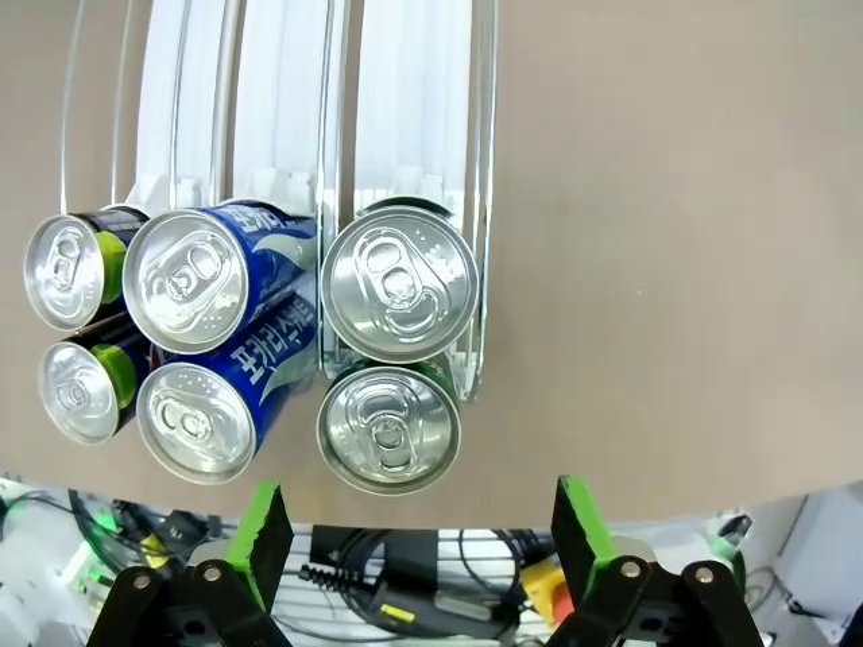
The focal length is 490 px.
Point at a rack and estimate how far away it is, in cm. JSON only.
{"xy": [267, 115], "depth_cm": 26.2}
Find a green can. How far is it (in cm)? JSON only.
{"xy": [387, 418], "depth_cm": 16.7}
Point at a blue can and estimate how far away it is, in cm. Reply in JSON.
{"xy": [205, 270], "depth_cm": 15.4}
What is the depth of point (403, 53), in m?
0.254
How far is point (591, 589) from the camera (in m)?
0.088
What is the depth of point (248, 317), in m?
0.164
